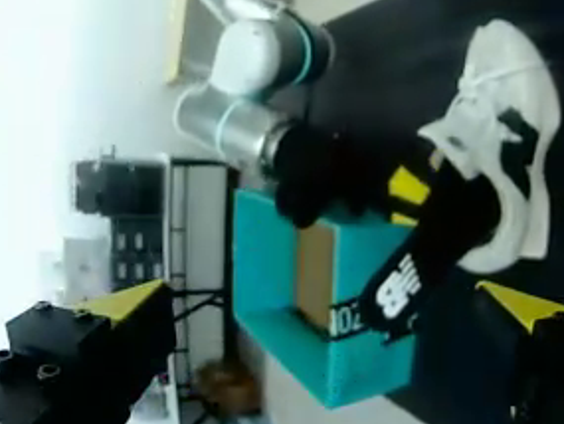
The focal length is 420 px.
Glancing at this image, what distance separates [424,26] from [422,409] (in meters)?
0.61

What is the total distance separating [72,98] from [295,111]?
2.48m

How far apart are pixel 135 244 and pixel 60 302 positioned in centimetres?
93.0

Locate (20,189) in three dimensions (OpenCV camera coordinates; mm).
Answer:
(-1979, -75, 2726)

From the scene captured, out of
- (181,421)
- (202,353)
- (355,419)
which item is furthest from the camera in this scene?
(202,353)

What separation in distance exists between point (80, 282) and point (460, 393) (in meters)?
2.83

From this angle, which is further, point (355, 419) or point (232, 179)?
point (232, 179)

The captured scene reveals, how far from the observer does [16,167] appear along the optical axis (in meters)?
2.68

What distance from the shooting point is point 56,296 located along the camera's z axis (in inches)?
117.60

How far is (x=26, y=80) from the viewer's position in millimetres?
2585

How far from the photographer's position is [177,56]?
262.6cm

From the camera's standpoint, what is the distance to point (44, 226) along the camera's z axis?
2853mm

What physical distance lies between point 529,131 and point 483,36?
0.13m

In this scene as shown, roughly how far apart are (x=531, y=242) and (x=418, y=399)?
342 mm

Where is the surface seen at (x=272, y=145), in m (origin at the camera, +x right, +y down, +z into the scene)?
(-0.012, -0.081, 0.510)

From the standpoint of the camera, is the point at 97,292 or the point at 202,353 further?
the point at 202,353

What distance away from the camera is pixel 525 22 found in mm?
405

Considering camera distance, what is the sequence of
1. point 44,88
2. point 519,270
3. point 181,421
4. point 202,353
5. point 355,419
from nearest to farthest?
point 519,270 < point 355,419 < point 44,88 < point 181,421 < point 202,353

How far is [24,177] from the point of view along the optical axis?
8.933ft

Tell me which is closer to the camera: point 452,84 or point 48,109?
point 452,84

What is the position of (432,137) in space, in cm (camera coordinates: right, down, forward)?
(14.2, -6.8, 37.3)

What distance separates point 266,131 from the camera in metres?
0.51

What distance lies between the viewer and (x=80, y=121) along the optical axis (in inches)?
111.20
